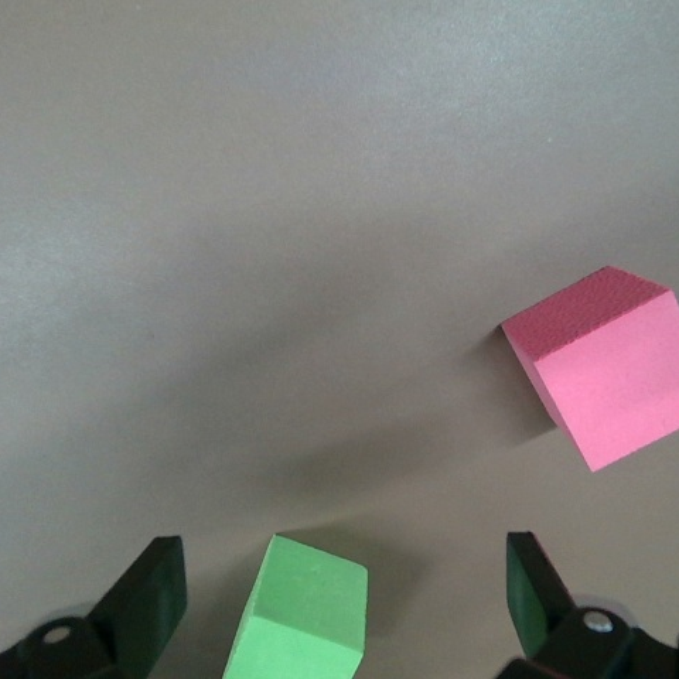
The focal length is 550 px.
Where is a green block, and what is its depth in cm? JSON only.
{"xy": [304, 618], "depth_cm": 26.5}
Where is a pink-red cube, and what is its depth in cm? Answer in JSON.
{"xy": [617, 372], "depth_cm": 21.9}
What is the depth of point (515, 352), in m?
0.268
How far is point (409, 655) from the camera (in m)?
0.339
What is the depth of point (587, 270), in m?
0.267
